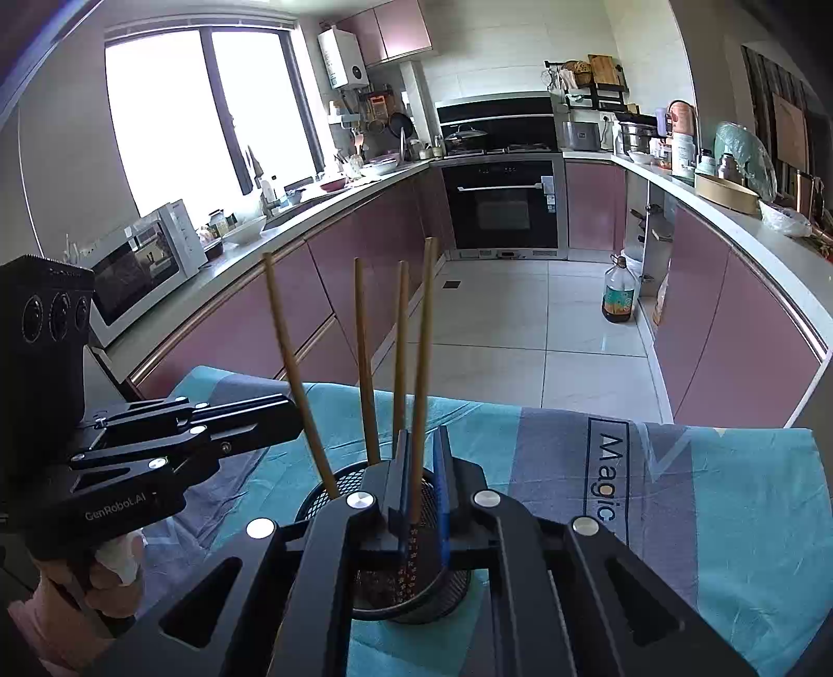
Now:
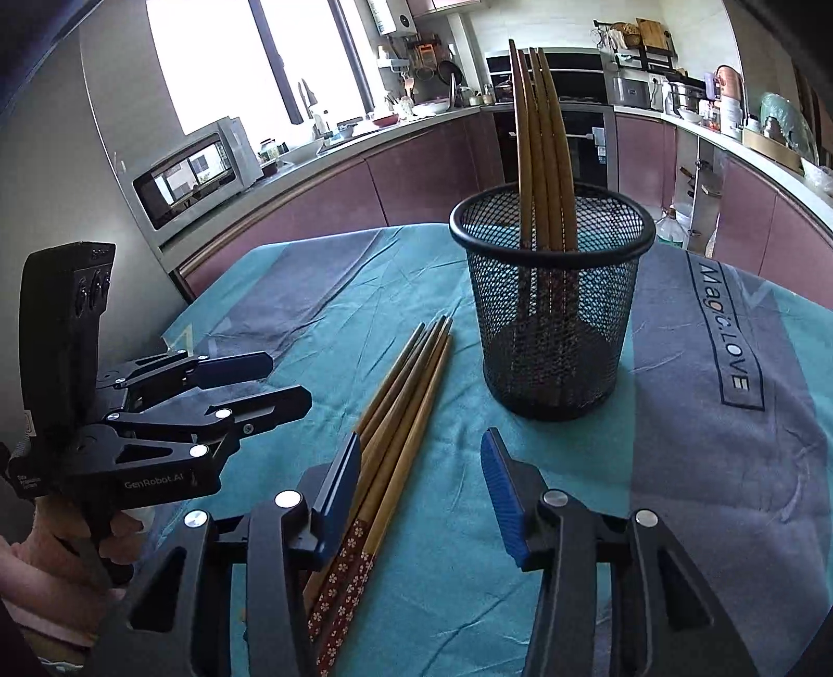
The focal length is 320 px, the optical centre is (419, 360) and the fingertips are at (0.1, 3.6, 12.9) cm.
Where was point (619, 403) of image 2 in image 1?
[466, 612]
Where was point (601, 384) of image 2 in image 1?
[453, 593]
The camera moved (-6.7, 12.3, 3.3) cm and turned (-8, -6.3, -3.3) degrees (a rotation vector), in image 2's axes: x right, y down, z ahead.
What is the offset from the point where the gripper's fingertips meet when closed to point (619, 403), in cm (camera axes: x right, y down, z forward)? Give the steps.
Match in image 1: (466, 612)
Lens distortion: too large to triangulate
Depth ≈ 15.0 cm
Right of the camera ≈ 11.0 cm
Down from the camera ≈ 2.4 cm
From the fingertips = (right, down, depth) − fingertips = (11.0, 2.4, 15.0) − (0.1, 3.6, 12.9) = (10.9, -1.2, 2.1) cm
Between the fingers? no
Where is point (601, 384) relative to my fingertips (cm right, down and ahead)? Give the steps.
Match in image 1: (453, 593)
Lens distortion: too large to triangulate
Depth ≈ 14.3 cm
Right of the camera ≈ 9.2 cm
Down from the camera ≈ 1.2 cm
From the fingertips = (right, down, depth) − fingertips = (9.2, 1.2, 14.3) − (0.1, 3.6, 12.9) = (9.1, -2.4, 1.4) cm
Between the fingers? no
